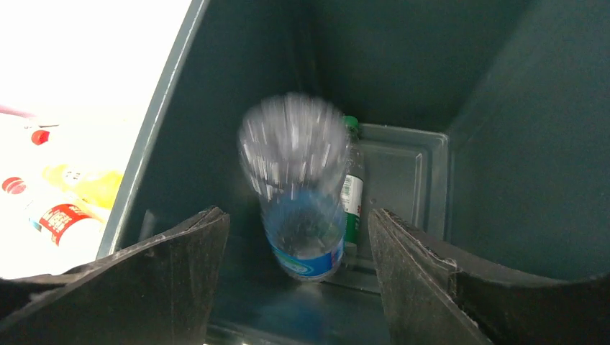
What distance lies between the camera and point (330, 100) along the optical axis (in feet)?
1.473

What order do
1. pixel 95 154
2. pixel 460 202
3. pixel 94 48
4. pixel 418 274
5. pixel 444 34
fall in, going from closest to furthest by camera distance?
pixel 418 274 → pixel 444 34 → pixel 460 202 → pixel 94 48 → pixel 95 154

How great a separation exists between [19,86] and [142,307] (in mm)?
704

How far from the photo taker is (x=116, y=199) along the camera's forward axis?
19.0 cm

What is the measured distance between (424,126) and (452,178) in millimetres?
89

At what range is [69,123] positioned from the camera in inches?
23.05

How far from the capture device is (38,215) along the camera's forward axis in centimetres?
48.0

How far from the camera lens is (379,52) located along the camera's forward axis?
0.354 m

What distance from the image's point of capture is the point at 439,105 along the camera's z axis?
419 mm

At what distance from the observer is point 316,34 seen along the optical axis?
13.36 inches

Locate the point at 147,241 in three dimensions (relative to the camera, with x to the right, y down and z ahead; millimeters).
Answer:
(-47, 22, 94)

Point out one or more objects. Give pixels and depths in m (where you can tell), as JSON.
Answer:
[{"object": "green-labelled bottle", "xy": [352, 193], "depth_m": 0.434}, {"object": "bin", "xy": [503, 144]}, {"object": "clear blue-labelled bottle", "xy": [298, 180]}]

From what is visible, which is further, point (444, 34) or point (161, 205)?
point (444, 34)

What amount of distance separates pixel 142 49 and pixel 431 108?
0.439m

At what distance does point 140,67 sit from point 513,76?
1.722 feet

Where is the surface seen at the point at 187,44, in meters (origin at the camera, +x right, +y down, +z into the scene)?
(-0.074, -0.081, 0.198)

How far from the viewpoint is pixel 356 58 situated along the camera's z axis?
36.8 centimetres

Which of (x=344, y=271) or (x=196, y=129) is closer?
(x=196, y=129)
